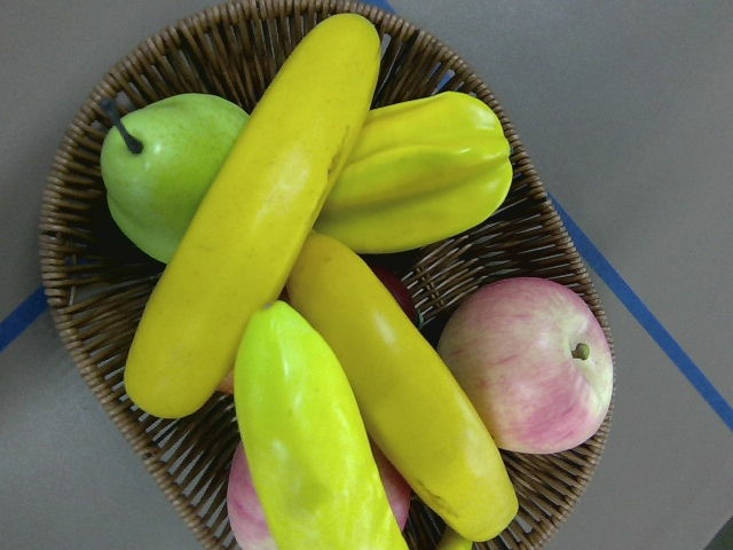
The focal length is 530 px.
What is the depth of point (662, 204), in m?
0.323
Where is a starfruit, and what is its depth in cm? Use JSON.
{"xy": [424, 172], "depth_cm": 21.6}
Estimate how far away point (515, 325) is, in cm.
22.7
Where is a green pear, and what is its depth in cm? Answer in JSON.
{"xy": [160, 160], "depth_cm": 18.1}
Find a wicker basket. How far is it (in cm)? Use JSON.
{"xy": [80, 287], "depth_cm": 23.5}
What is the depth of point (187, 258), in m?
0.174
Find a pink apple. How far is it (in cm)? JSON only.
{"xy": [527, 367], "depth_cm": 22.1}
